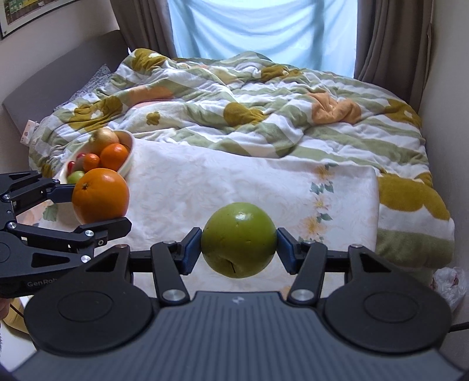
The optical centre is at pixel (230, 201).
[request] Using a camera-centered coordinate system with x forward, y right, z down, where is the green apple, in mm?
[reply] (115, 1, 35)
